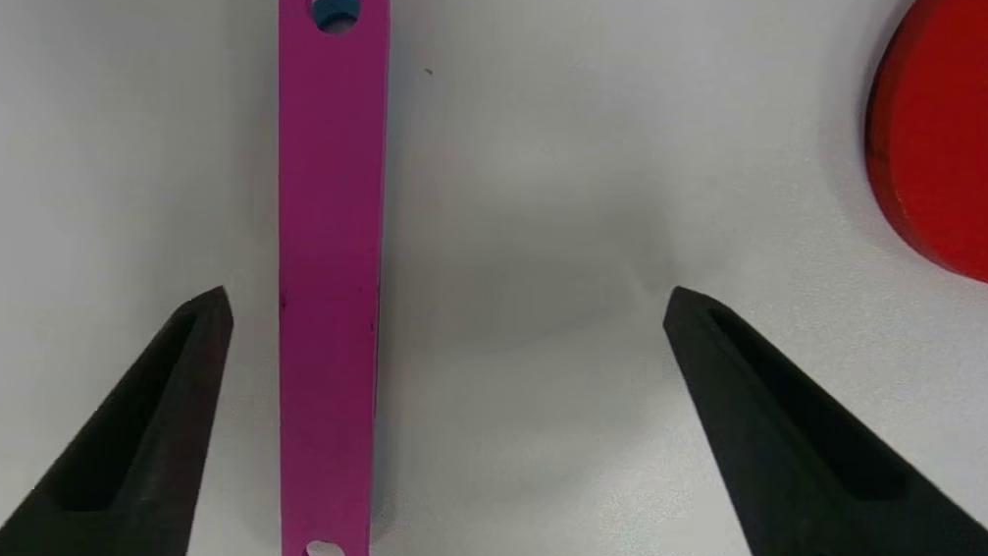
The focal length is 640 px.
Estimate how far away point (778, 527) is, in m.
0.087
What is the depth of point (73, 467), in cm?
8.2
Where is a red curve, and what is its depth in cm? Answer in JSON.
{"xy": [951, 153], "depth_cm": 11.6}
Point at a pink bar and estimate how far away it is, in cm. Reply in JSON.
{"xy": [330, 282], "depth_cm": 12.2}
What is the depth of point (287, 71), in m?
0.112
